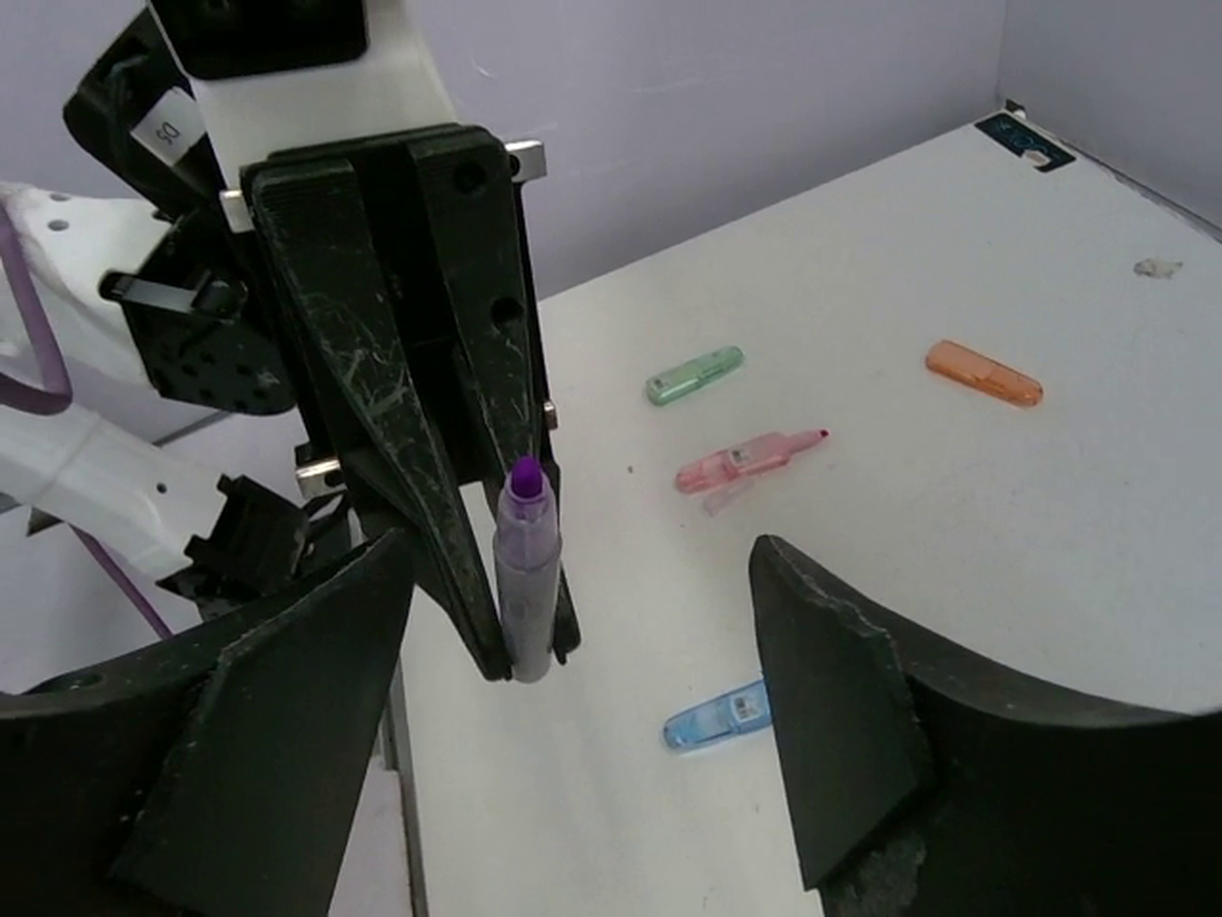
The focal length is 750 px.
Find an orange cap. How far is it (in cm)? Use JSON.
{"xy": [984, 371], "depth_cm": 54.8}
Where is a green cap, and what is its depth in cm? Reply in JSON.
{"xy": [694, 377], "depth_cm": 62.0}
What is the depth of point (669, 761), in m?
0.450
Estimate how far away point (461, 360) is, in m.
0.194
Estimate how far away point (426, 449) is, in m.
0.175
